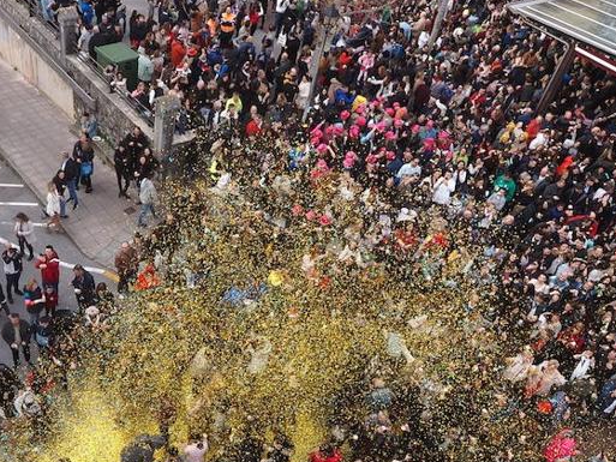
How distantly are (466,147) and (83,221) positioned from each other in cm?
1017

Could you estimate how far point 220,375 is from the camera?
12.3 m

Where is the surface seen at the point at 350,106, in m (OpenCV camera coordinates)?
(0.98, -3.47, 19.76)

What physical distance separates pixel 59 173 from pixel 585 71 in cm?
1540

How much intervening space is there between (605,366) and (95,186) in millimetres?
12726

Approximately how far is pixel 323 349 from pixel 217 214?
4.72 m

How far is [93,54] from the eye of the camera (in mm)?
19707

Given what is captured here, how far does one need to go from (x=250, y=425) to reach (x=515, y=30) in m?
17.6

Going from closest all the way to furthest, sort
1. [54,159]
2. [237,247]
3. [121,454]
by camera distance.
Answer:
[121,454], [237,247], [54,159]

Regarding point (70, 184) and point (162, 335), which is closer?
point (162, 335)

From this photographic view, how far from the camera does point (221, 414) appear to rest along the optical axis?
37.8ft

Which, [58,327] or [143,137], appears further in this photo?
[143,137]

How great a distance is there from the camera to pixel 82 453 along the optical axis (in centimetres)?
1084

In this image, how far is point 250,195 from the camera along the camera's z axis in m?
17.0

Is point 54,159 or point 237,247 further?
point 54,159

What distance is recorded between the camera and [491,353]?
46.4ft

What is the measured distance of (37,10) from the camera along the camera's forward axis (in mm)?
21335

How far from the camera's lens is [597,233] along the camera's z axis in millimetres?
17144

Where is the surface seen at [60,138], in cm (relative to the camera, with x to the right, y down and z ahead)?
(-783, -299, 1994)

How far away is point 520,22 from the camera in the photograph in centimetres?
2451

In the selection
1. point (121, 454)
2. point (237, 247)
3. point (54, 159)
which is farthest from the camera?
point (54, 159)

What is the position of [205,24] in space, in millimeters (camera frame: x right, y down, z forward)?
(-3465, -6748, 21973)

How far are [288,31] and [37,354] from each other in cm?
1428
